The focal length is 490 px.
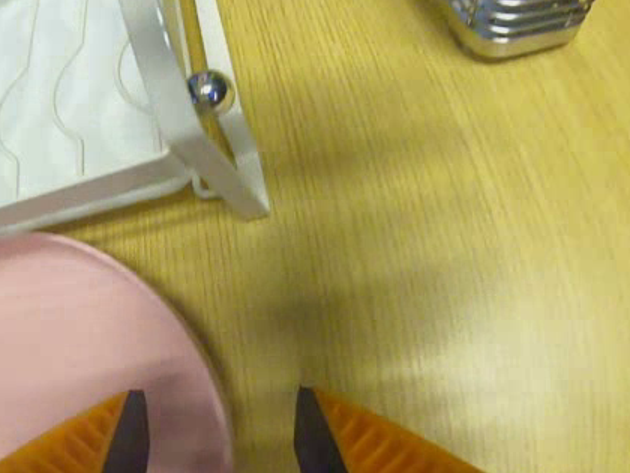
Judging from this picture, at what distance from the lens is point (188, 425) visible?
176 mm

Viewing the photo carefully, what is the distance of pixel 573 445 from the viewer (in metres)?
0.159

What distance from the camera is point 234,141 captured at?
21.5 centimetres

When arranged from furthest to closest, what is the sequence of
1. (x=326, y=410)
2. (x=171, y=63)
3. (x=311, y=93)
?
(x=311, y=93)
(x=326, y=410)
(x=171, y=63)

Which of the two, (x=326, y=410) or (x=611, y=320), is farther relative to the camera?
(x=611, y=320)

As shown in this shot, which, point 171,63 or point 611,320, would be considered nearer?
point 171,63

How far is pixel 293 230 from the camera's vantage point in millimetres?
204

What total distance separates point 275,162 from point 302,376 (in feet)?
0.343

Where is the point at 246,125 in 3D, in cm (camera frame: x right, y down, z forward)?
(-3.1, -5.9, 22.0)

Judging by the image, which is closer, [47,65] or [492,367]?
[492,367]

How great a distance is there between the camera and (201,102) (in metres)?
0.161

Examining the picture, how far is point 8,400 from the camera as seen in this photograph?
19.2 cm

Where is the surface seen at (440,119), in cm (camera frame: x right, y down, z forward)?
(5.8, -5.8, 21.0)

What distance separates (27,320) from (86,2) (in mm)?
241

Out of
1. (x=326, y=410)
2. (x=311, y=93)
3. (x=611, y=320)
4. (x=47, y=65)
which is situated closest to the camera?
(x=326, y=410)

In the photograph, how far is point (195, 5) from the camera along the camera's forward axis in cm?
25.0

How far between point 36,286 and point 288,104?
156 mm

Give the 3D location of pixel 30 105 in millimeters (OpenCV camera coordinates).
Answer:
(-167, -89, 247)

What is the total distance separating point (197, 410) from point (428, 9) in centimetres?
24.7

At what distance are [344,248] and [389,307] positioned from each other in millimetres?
32

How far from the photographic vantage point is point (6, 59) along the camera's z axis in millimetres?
265

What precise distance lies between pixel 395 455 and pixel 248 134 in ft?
0.543

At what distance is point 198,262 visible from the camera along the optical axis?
20.6 centimetres
